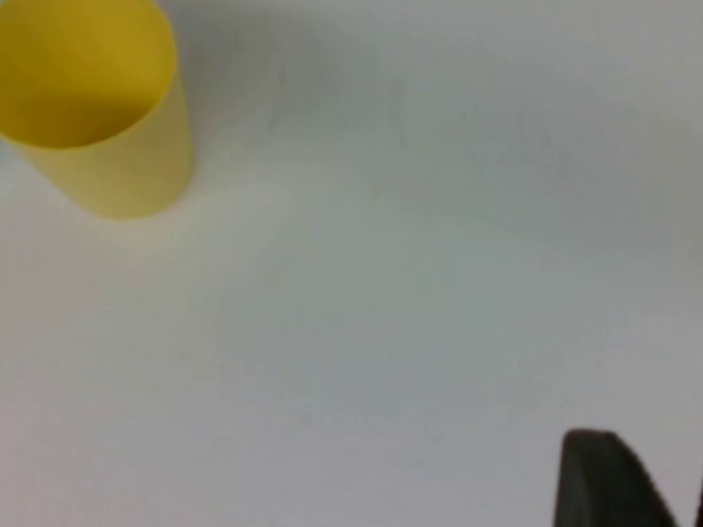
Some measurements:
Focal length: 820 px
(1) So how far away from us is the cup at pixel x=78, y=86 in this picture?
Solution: 367 millimetres.
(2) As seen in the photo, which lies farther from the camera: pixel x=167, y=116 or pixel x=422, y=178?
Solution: Pixel x=422, y=178.
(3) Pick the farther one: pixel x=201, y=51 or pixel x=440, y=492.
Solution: Pixel x=201, y=51.
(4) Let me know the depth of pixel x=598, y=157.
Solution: 404 millimetres.
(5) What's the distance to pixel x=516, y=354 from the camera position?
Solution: 375 millimetres.
